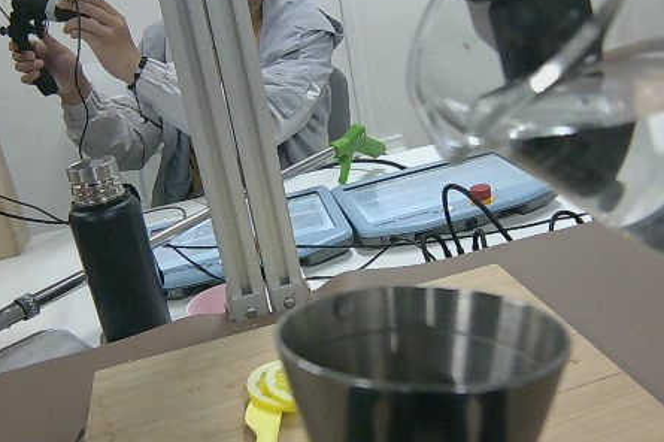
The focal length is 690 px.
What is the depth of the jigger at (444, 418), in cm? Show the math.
Actual span ≈ 4.4 cm
Edges: (303, 418), (543, 418)
Span in pixels = 543 − 303 = 240 px
Depth = focal length × actual span / span in pixels = 690 × 4.4 / 240 = 12.7 cm
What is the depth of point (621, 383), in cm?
41.1
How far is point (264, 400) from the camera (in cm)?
42.6
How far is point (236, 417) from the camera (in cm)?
43.8
